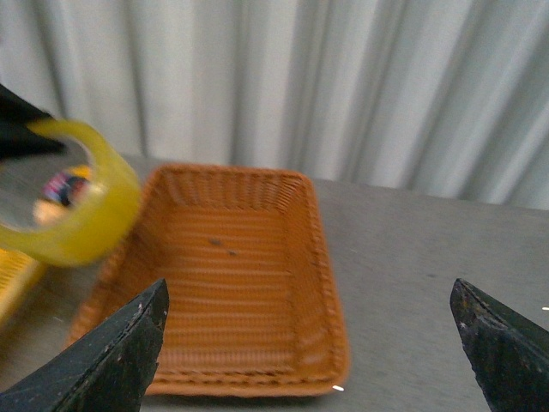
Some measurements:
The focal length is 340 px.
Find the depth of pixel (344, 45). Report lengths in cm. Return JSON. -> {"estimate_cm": 56.2}
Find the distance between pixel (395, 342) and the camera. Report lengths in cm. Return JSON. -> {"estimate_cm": 40.0}
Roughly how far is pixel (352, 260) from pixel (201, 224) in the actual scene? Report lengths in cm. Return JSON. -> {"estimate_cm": 23.1}
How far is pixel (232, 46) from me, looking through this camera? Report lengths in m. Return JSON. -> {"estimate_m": 0.556}
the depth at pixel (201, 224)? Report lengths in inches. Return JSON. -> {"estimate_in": 19.9}
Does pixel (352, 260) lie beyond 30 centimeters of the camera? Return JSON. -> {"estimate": true}
